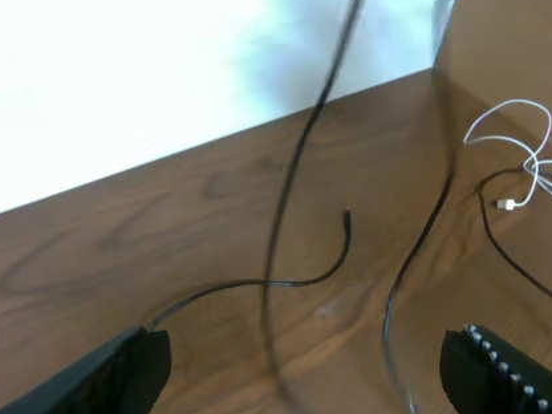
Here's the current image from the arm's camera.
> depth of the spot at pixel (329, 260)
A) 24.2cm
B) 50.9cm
B
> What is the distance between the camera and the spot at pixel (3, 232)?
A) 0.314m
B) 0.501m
B
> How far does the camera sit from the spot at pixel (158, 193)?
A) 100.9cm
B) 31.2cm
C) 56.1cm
C
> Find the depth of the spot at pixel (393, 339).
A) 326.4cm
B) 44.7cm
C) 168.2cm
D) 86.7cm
B
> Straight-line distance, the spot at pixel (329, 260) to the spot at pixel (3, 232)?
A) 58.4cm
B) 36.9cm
B
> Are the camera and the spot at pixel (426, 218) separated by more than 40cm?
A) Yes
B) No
A
